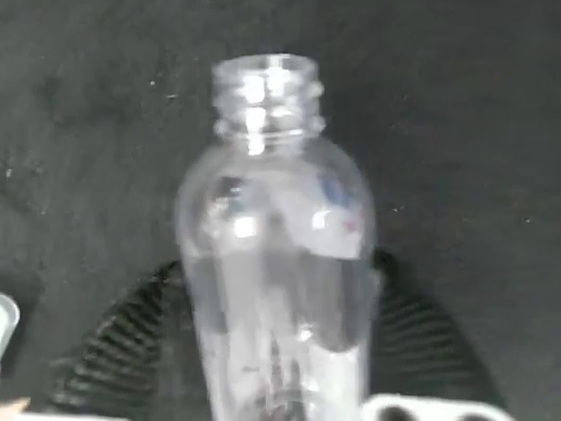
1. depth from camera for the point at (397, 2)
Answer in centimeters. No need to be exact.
12 centimeters
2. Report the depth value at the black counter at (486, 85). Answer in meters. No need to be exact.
0.13 meters
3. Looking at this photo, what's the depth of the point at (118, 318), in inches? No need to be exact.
4 inches
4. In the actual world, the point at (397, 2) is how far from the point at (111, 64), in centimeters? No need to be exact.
7 centimeters
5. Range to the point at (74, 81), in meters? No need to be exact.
0.12 meters
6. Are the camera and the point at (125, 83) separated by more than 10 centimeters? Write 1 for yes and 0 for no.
1
